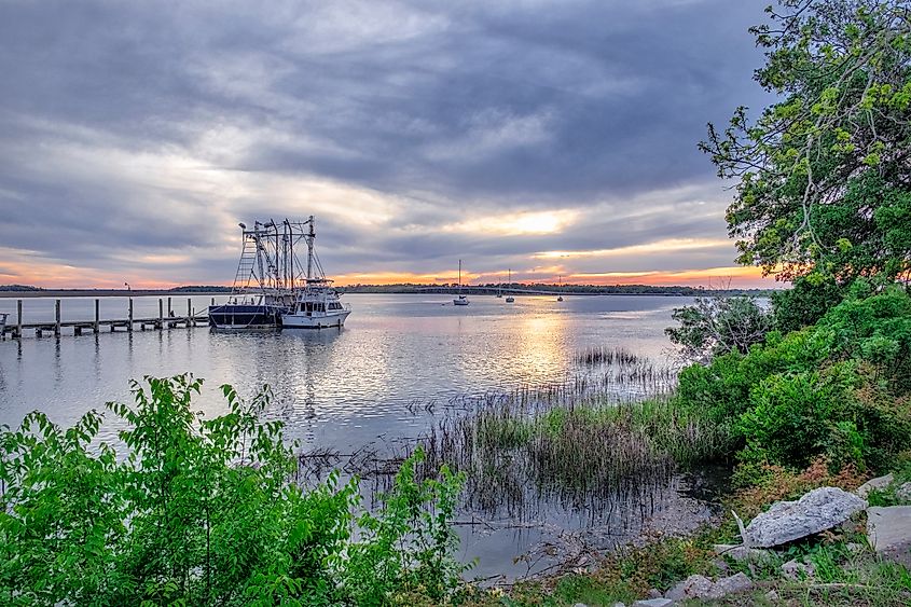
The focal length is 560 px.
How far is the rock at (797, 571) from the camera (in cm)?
515.2
